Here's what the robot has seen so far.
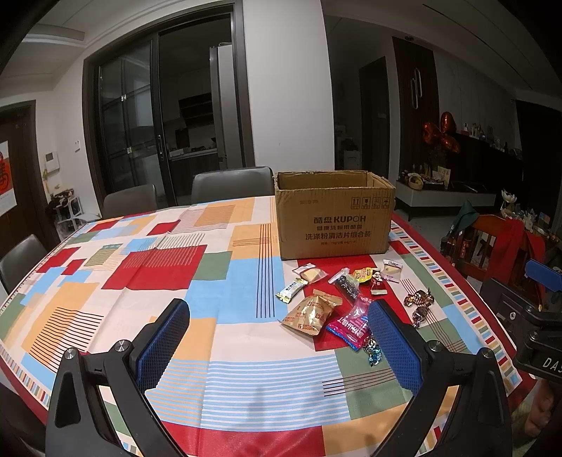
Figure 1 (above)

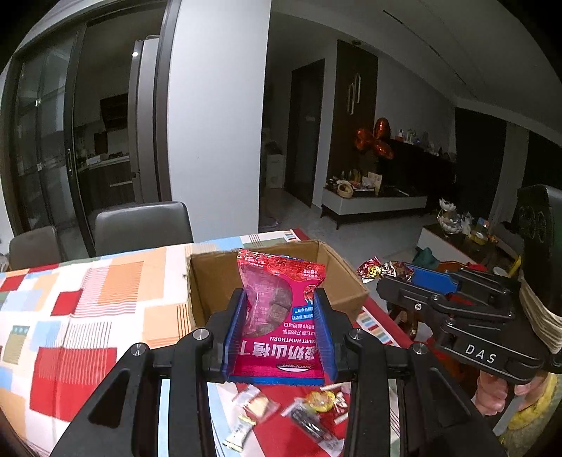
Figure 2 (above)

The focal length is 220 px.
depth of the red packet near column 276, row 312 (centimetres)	10.7
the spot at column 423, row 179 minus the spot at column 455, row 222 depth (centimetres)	133.5
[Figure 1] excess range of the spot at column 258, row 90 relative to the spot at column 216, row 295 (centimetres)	88.1
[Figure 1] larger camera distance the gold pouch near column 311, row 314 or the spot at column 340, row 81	spot at column 340, row 81
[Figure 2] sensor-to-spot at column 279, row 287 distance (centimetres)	11.6
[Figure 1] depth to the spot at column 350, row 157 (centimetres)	340.8
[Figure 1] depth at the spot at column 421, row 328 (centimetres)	25.4
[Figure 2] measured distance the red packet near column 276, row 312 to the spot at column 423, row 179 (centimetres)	387.2
